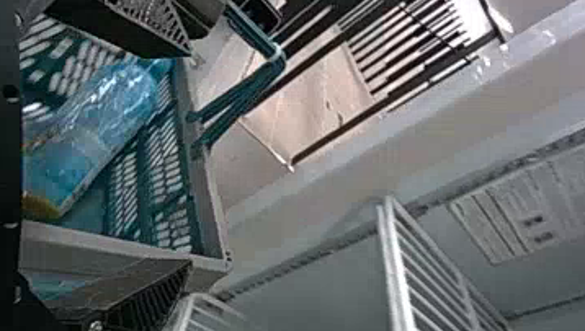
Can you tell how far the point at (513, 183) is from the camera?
About 12.7 inches.

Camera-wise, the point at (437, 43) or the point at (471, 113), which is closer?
The point at (471, 113).

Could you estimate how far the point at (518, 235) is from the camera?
About 14.6 inches.

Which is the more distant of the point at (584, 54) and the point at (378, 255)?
The point at (378, 255).

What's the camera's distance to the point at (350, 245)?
About 15.8 inches.

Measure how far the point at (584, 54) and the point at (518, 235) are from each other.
About 8.2 inches.

